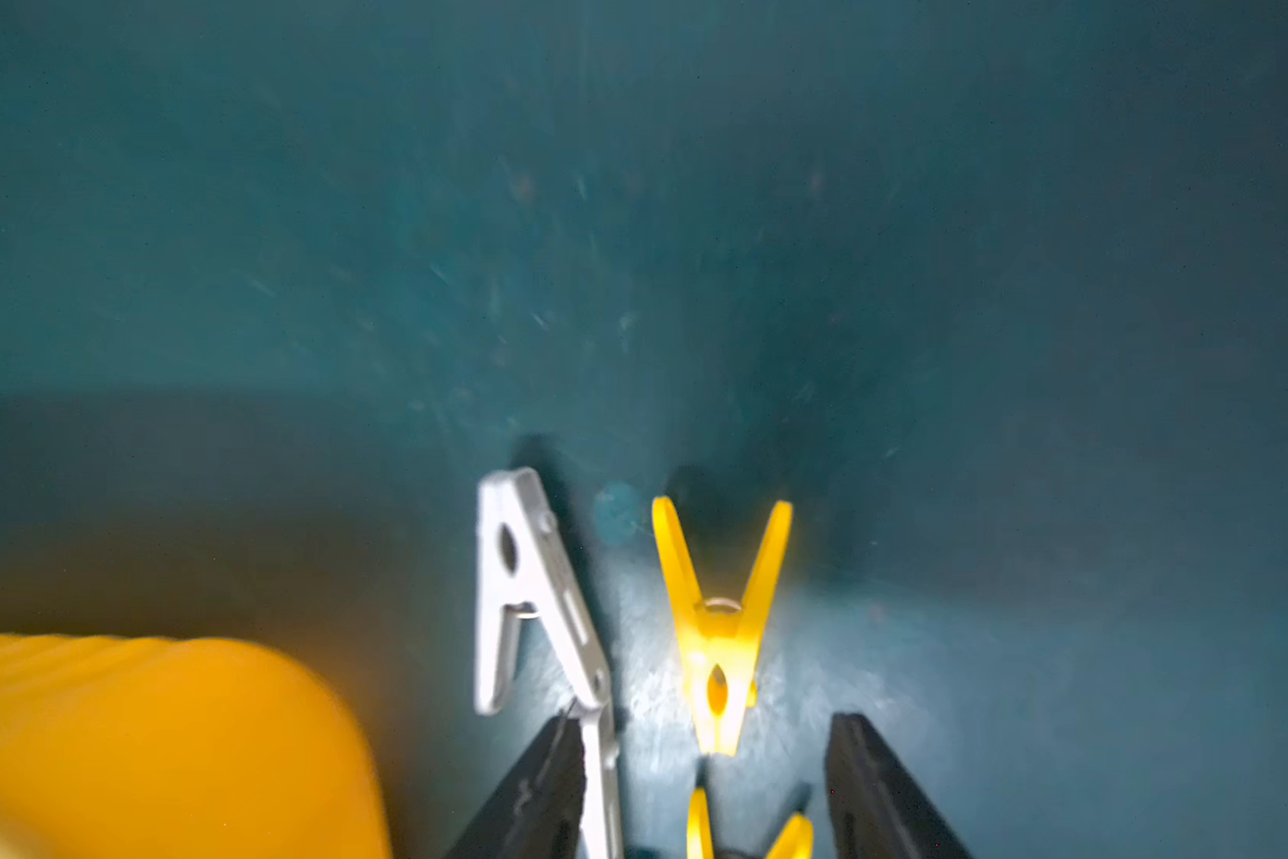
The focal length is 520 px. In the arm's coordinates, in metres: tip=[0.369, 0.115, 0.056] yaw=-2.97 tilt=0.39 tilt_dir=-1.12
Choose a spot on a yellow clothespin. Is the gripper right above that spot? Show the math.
Yellow clothespin: pixel (716, 626)
Where the gripper would land: (714, 689)
Error right in the image ≈ 0.000 m
Error up in the image ≈ 0.014 m
Image right, in the arm's axes = (cos(yaw), sin(yaw)) = (cos(-2.97), sin(-2.97)) = (-0.985, -0.171)
Image up, in the arm's axes = (-sin(yaw), cos(yaw)) = (0.171, -0.985)
Move = error right · image right + error up · image up = 0.000 · (-0.985, -0.171) + 0.014 · (0.171, -0.985) = (0.002, -0.014) m
Goal = tip + move = (0.369, 0.115) + (0.002, -0.014) = (0.371, 0.101) m
Length of the move = √(0.002² + (-0.014)²) = 0.014 m
Lined up (within 0.02 m)? 0.014 < 0.02, so yes
